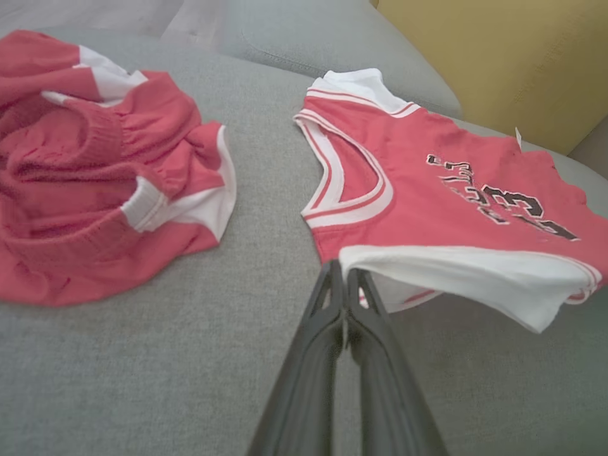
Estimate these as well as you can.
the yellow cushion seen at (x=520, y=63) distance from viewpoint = 62.3 centimeters
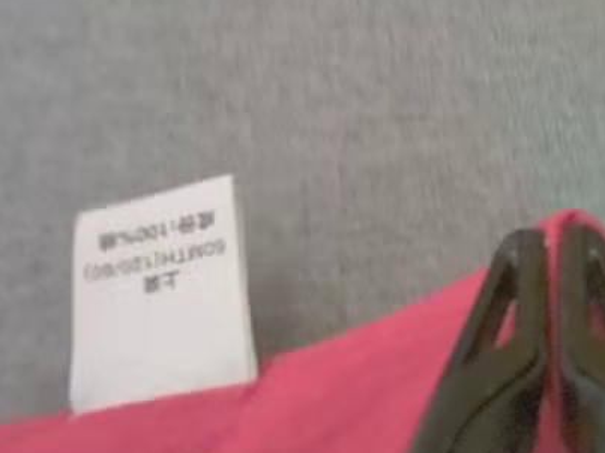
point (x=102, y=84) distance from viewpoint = 17.0 centimeters
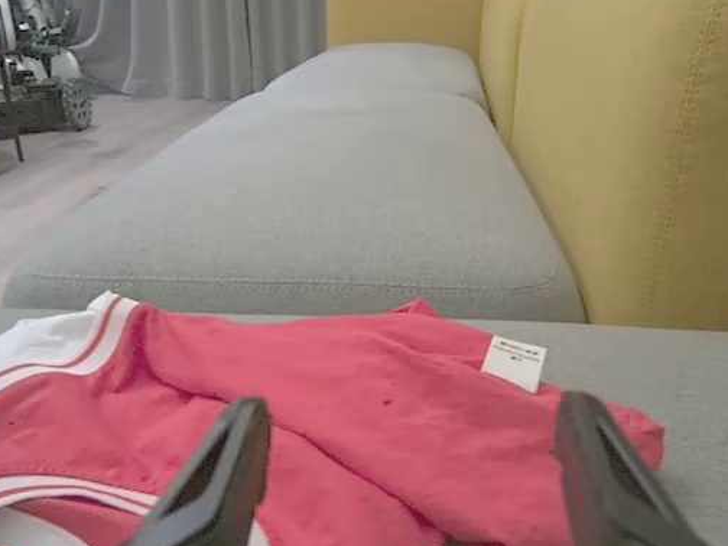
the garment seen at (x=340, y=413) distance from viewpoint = 27.6 centimeters
